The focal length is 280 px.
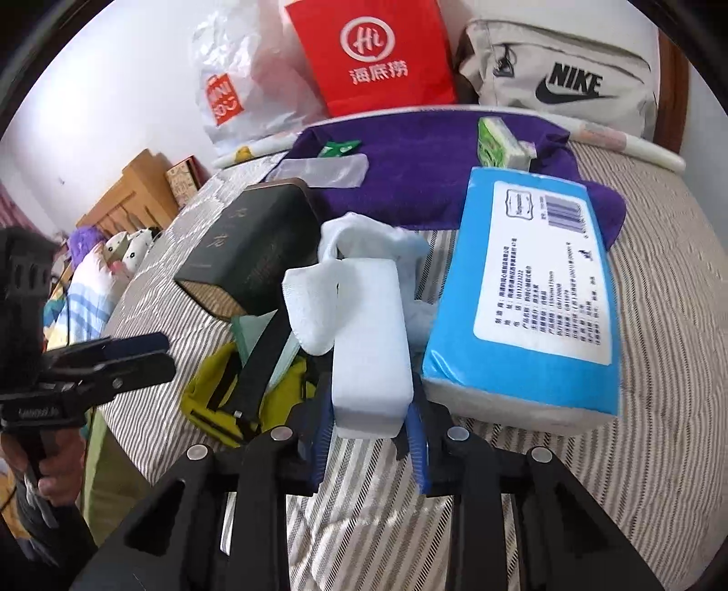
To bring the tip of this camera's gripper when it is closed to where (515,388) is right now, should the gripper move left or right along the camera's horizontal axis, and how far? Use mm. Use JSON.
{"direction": "right", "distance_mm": 53}

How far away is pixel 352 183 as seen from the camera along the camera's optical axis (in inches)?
10.85

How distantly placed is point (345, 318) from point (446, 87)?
441mm

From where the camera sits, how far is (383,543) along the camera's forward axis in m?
0.115

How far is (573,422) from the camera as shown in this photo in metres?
0.092

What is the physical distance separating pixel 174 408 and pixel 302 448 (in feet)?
0.665

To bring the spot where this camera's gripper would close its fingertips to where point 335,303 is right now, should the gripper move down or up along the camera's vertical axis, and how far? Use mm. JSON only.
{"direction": "up", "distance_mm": 39}

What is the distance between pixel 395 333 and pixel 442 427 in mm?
42

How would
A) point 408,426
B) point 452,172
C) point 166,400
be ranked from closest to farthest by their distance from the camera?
point 408,426
point 166,400
point 452,172

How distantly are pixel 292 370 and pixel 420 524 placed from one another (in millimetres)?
115

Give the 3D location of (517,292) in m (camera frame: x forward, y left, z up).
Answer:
(0.110, -0.064, 0.008)

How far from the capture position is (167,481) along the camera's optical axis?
0.163ft

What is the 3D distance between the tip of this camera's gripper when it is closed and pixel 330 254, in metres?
0.070

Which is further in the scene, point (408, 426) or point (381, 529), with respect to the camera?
point (381, 529)

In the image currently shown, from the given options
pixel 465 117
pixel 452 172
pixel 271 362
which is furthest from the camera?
pixel 465 117

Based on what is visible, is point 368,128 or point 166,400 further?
point 368,128

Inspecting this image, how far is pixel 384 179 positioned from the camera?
27.6 centimetres

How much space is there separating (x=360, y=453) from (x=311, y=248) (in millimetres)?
173

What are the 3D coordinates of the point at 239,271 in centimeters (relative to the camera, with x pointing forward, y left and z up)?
(17.4, 8.9, 2.6)

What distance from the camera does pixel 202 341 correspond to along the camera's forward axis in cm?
22.8

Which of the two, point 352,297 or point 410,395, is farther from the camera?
point 352,297

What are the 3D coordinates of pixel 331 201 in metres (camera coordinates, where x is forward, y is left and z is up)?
(0.231, 0.034, 0.094)

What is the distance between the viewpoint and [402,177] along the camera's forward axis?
0.272m

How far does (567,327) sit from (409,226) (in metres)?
0.164

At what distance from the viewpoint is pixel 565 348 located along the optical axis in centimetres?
9.1

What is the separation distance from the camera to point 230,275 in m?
0.170

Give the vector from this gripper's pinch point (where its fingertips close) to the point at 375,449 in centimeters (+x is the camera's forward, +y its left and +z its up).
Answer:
(1.7, -0.2, -4.4)
